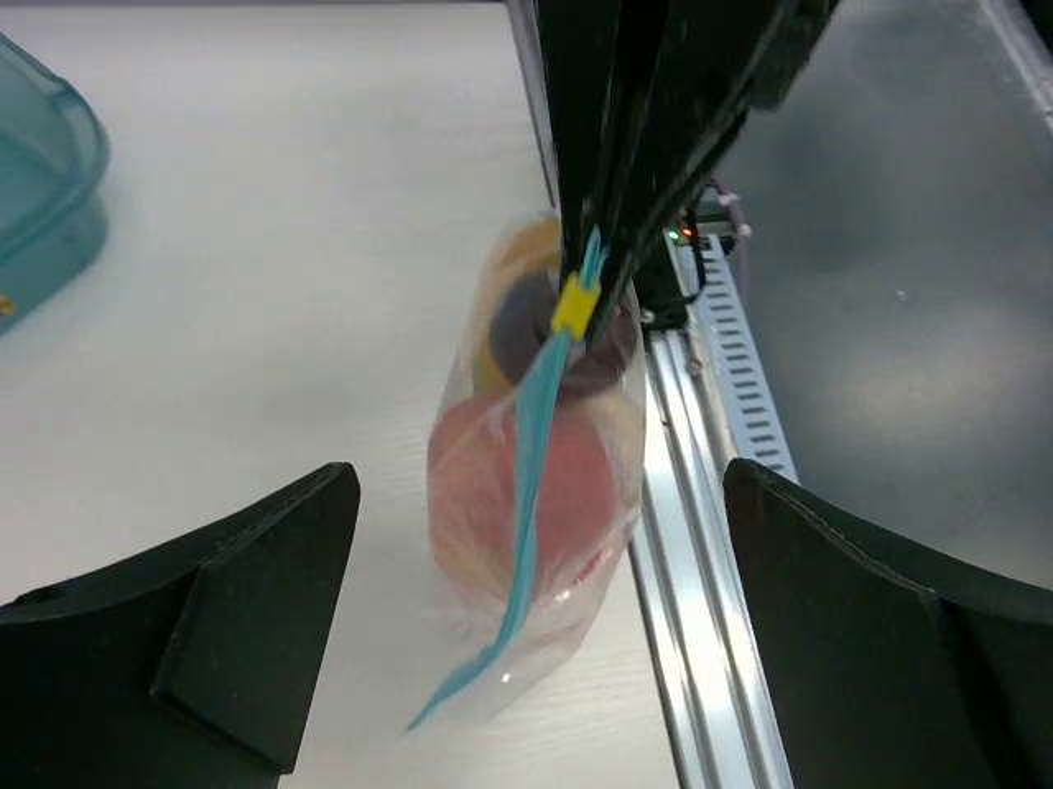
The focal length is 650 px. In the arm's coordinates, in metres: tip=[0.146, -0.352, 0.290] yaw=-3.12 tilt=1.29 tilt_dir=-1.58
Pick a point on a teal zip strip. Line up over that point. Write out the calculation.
Teal zip strip: pixel (535, 410)
Where the gripper would land: (528, 517)
Error right in the picture ≈ 0.000 m
Error up in the picture ≈ 0.023 m
Picture right, in the arm's axes = (cos(yaw), sin(yaw)) = (cos(-3.12), sin(-3.12)) = (-1.000, -0.022)
Picture up, in the arm's axes = (-sin(yaw), cos(yaw)) = (0.022, -1.000)
Move = error right × picture right + error up × picture up = 0.000 × (-1.000, -0.022) + 0.023 × (0.022, -1.000) = (0.001, -0.023) m
Goal = tip + move = (0.146, -0.352) + (0.001, -0.023) = (0.147, -0.375) m
Distance to move = √(0.001² + (-0.023)²) = 0.023 m
Already lined up (within 0.02 m)? 0.023 ≥ 0.02, so no
